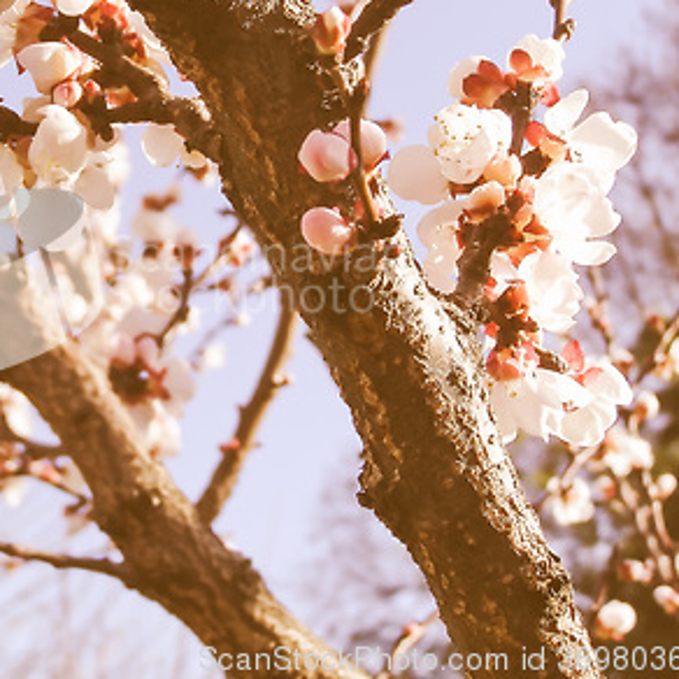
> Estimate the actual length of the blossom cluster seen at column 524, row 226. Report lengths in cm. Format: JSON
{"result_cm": 10.3}
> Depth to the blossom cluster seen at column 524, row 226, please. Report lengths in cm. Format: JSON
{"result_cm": 42.3}
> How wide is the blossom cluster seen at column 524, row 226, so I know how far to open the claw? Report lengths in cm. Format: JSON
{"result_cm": 5.2}
